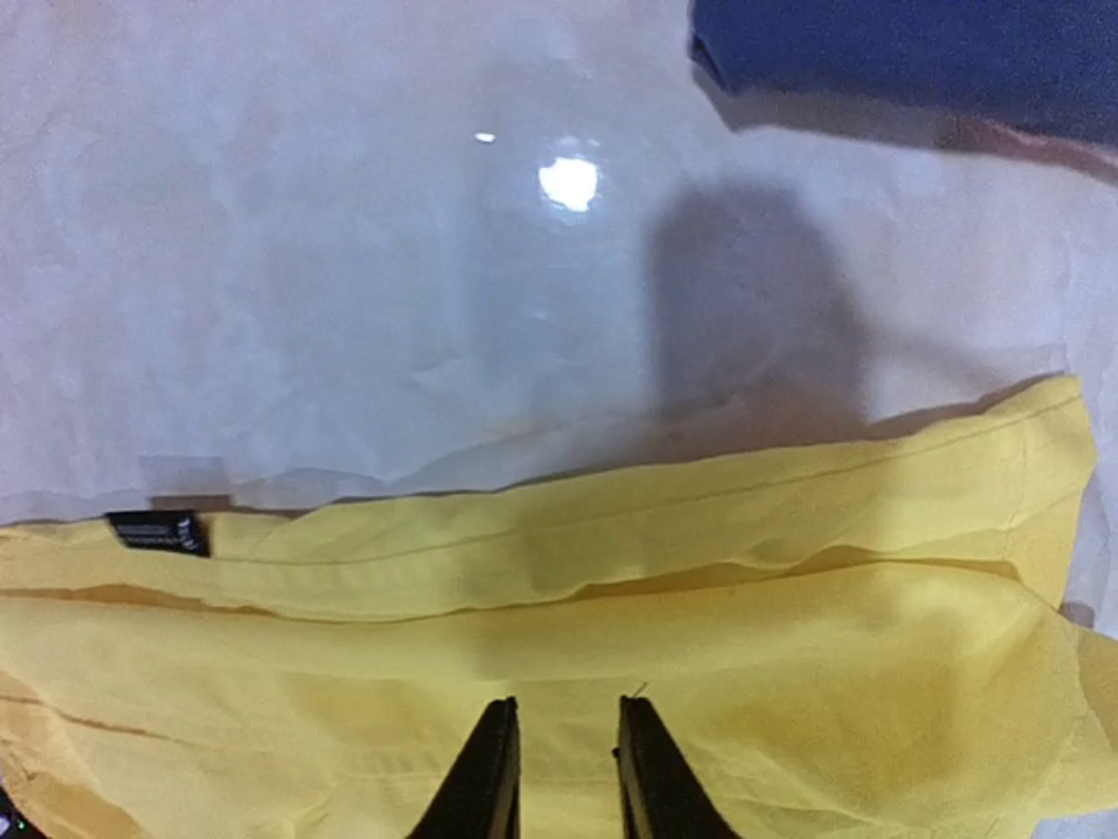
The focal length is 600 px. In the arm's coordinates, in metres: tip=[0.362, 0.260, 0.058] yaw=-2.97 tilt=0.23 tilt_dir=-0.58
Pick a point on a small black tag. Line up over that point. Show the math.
Small black tag: at (177, 532)
Going straight down, the gripper lands at: (591, 622)
Error right in the picture ≈ -0.108 m
Error up in the picture ≈ 0.014 m
Picture right, in the arm's axes = (cos(yaw), sin(yaw)) = (cos(-2.97), sin(-2.97)) = (-0.985, -0.171)
Picture up, in the arm's axes = (-sin(yaw), cos(yaw)) = (0.171, -0.985)
Move = error right × picture right + error up × picture up = -0.108 × (-0.985, -0.171) + 0.014 × (0.171, -0.985) = (0.109, 0.005) m
Goal = tip + move = (0.362, 0.260) + (0.109, 0.005) = (0.471, 0.265) m
Length of the move = √(0.109² + 0.005²) = 0.109 m
Lined up before the move (within 0.02 m)? 0.109 ≥ 0.02, so no
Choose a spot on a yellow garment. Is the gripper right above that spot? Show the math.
Yellow garment: at (835, 624)
Going straight down, the gripper lands at: (591, 622)
Error right in the picture ≈ 0.054 m
Error up in the picture ≈ 0.001 m
Picture right, in the arm's axes = (cos(yaw), sin(yaw)) = (cos(-2.97), sin(-2.97)) = (-0.985, -0.171)
Picture up, in the arm's axes = (-sin(yaw), cos(yaw)) = (0.171, -0.985)
Move = error right × picture right + error up × picture up = 0.054 × (-0.985, -0.171) + 0.001 × (0.171, -0.985) = (-0.053, -0.010) m
Goal = tip + move = (0.362, 0.260) + (-0.053, -0.010) = (0.309, 0.250) m
Length of the move = √((-0.053)² + (-0.010)²) = 0.054 m
Lined up (within 0.02 m)? 0.054 ≥ 0.02, so no
